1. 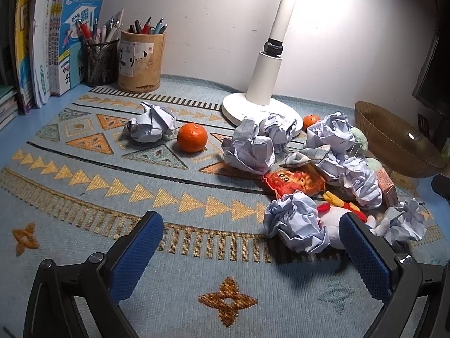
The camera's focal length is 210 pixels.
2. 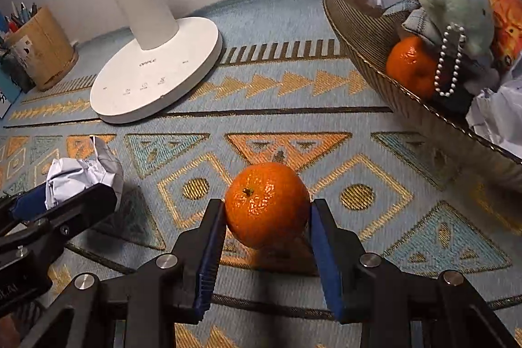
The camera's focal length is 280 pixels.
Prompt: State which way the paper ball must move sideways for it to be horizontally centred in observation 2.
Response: right

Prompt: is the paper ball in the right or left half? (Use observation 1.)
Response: right

